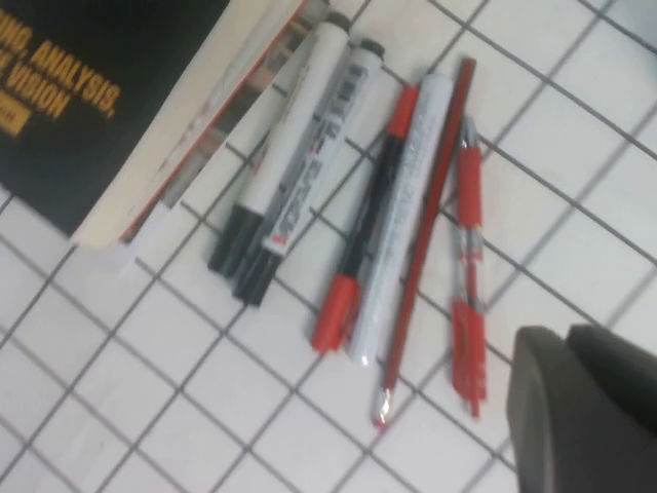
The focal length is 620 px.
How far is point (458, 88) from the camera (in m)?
0.308
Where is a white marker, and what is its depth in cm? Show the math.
Position in the image: (377, 305)
Edges: (363, 365), (440, 76)
Size in the image = √((440 - 363)² + (365 - 76)²) = 299 px
Physical size ≈ 14.7 cm
Depth = focal length · physical size / size in the image = 620 · 14.7 / 299 = 30.5 cm
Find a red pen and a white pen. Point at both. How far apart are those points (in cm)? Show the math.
Red pen: pixel (468, 377), depth ≈ 29.9 cm
White pen: pixel (330, 41), depth ≈ 31.2 cm
Offset in the image plane ≈ 17.9 cm
Depth offset = 31.2 - 29.9 = 1.3 cm
Total distance = √(offset in the image plane² + depth offset²) = √(17.9² + 1.3²) = 17.9 cm
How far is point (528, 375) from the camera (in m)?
0.107
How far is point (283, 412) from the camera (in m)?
0.321
